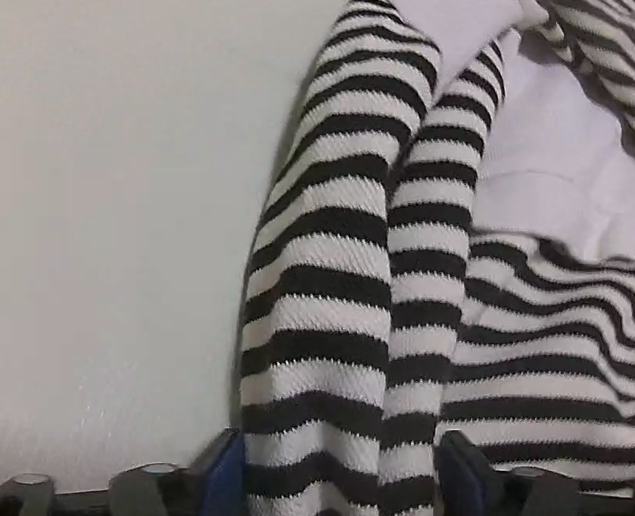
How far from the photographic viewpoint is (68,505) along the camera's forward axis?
8.5 cm

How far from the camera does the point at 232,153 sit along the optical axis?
0.205 meters

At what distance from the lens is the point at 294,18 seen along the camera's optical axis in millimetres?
236

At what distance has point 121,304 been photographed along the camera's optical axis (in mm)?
175

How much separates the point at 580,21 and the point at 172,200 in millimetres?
224

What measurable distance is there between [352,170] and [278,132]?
51mm

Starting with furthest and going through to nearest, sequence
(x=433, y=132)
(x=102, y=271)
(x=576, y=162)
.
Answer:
(x=576, y=162) → (x=433, y=132) → (x=102, y=271)

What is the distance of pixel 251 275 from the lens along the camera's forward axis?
0.623 feet

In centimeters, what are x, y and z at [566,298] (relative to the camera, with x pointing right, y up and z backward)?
(9.8, -1.5, -21.6)

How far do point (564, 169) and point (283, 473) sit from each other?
0.629 ft

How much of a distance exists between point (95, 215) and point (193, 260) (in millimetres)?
36

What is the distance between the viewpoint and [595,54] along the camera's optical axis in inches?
10.57

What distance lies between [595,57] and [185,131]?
21.1 cm

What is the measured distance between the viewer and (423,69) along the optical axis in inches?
8.05

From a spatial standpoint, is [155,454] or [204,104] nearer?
[155,454]

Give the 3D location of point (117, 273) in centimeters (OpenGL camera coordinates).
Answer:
(-6.3, -0.4, -17.8)

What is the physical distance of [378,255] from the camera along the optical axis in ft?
0.535

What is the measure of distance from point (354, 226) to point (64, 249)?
9.1 centimetres

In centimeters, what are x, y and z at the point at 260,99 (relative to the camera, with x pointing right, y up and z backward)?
(-2.2, 6.0, -21.7)

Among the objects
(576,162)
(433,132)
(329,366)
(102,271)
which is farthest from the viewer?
(576,162)

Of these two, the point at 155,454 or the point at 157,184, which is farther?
the point at 157,184

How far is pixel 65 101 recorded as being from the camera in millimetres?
189
